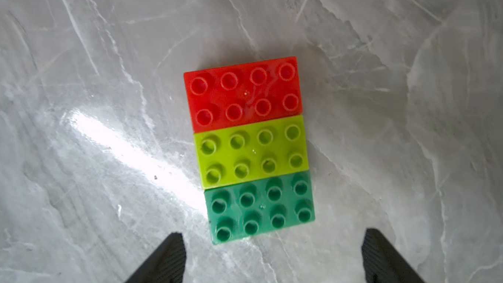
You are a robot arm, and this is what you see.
Input: Distance the end effector must still advance to draw level with the lime brick near (247, 153)? No need to be exact.
Output: 6 centimetres.
Input: How far is the dark green lego brick near (265, 205) from my fingertips? No need to be exact.
Output: It's 6 centimetres.
Input: For the next grasp on the lime brick near (247, 153), shift left or shift right?
Output: From what I can see, left.
